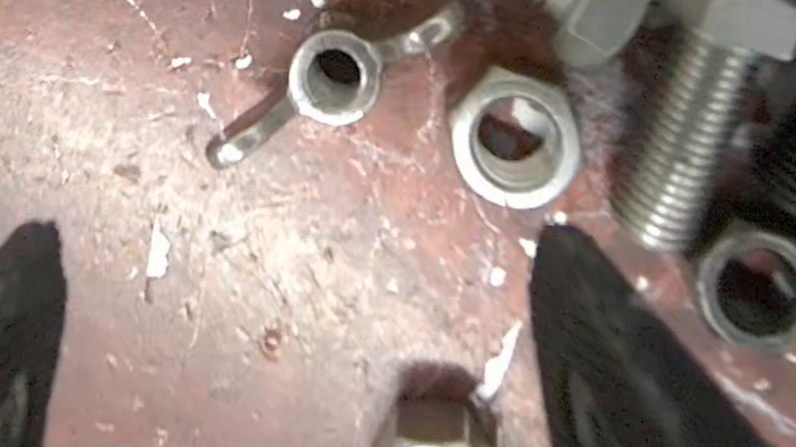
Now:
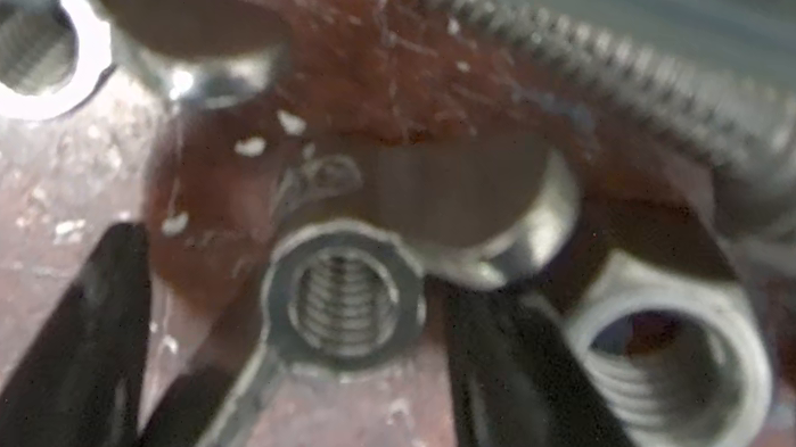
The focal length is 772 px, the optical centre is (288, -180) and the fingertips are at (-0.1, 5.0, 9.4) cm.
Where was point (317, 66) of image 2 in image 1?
out of view
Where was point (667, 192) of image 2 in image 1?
[538, 55]
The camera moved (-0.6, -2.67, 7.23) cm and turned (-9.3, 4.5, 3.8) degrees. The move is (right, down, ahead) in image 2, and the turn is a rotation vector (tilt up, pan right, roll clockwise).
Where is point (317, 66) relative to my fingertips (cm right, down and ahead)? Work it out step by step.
Match in image 1: out of view, so can't triangulate
Estimated depth ≈ 9.6 cm
Right of the camera ≈ 0.4 cm
Down from the camera ≈ 2.9 cm
From the fingertips = (right, down, depth) - fingertips = (0.4, 2.9, 9.6) - (-0.1, 5.0, 9.4) = (0.5, -2.1, 0.2) cm
Between the fingers? no
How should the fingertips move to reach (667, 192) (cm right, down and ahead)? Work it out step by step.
Match in image 1: (538, 55)
Lens distortion: small
Corrected for the turn = (538, 55) rotated by (9.3, -4.5, -3.8) degrees = (476, -94)
Parallax in y = -94 - 192 = -286 px
Pixels from centre = -94 - (-180) = 86 px
Depth = (focal length × move down - pixels from centre × move ahead) / parallax = (772 × (-2.67) - 86 × 7.23) / (-286) = (-2061.24 - 621.78) / (-286) = -2683.02 / (-286) = 9.4 cm
Right of the camera ≈ 4.6 cm
Down from the camera ≈ 4.2 cm
From the fingertips = (right, down, depth) - fingertips = (4.6, 4.2, 9.4) - (-0.1, 5.0, 9.4) = (4.7, -0.8, 0.0) cm
Between the fingers? maybe
